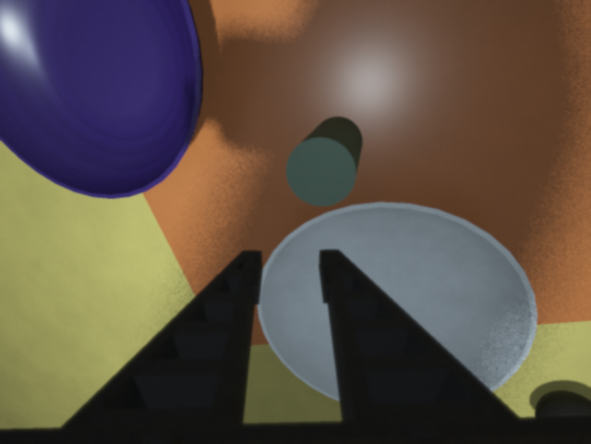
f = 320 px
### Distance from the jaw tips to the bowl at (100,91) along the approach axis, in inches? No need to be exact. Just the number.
6

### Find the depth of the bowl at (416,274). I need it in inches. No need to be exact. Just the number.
9

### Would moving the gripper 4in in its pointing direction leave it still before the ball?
no

